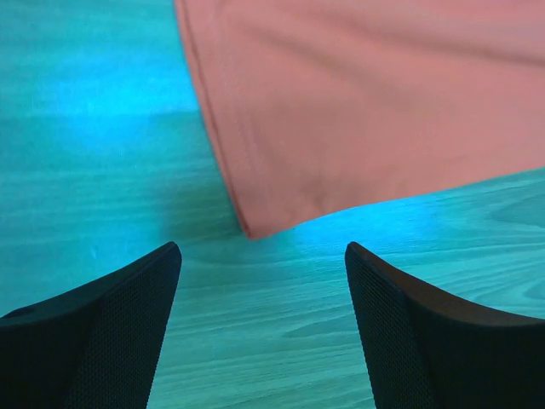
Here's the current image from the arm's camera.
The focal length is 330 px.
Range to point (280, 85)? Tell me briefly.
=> Point (280, 85) lies at roughly 7.3 inches from the camera.
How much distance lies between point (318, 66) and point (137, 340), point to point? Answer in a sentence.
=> Taking depth into account, point (318, 66) and point (137, 340) are 6.4 inches apart.
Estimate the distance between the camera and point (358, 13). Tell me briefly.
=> Measured from the camera, point (358, 13) is 7.2 inches away.
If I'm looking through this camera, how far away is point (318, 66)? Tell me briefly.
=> The distance from the camera to point (318, 66) is 7.3 inches.
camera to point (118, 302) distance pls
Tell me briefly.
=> The camera depth at point (118, 302) is 3.7 inches.
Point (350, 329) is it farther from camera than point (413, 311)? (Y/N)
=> Y
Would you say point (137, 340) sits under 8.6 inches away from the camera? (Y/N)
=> Y
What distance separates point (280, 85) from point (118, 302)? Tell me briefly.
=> As the crow flies, point (280, 85) to point (118, 302) is 5.5 inches.
